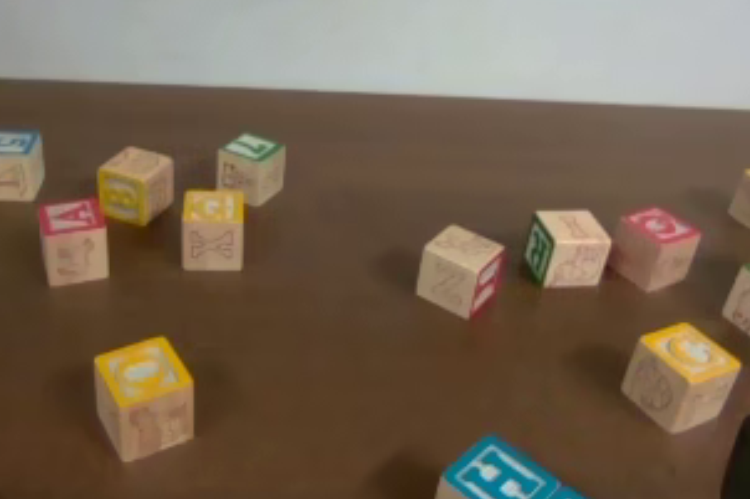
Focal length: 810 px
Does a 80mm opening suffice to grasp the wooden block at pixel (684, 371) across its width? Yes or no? Yes
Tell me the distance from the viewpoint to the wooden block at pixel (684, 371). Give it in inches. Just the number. 13.0
